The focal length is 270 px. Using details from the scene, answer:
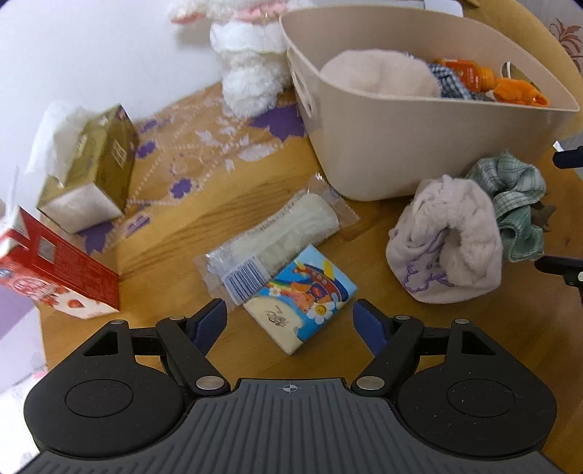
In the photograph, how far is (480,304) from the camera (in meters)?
0.179

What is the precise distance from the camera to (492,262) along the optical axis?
0.381 feet

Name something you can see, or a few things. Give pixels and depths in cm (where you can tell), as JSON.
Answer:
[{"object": "red carton", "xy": [55, 277]}, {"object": "beige basket", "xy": [401, 146], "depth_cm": 15.5}, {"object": "green checked cloth", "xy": [517, 204], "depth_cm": 12.5}, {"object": "white plush lamb", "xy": [248, 55], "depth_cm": 23.9}, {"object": "floral mat", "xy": [204, 153], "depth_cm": 28.5}, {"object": "colourful cartoon tissue pack", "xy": [302, 297], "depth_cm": 17.9}]

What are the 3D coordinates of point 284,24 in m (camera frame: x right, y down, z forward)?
(-0.006, -0.208, 0.205)

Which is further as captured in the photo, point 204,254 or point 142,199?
point 142,199

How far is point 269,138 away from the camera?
0.283 m

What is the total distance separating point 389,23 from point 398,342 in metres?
0.336

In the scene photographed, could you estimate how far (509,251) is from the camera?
13.1cm

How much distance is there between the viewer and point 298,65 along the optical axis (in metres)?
0.169

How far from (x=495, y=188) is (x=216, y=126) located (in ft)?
0.982

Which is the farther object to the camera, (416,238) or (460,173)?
(460,173)

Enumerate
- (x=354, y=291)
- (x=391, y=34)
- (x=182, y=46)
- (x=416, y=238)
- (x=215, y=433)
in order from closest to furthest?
(x=215, y=433)
(x=416, y=238)
(x=354, y=291)
(x=391, y=34)
(x=182, y=46)

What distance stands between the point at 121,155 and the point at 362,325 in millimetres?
307

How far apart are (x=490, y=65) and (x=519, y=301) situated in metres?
0.312

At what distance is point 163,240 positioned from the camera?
0.239 metres

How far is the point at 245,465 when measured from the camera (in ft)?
0.113

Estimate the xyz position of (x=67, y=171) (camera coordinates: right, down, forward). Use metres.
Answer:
(-0.232, -0.069, 0.206)

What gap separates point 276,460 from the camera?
0.117ft
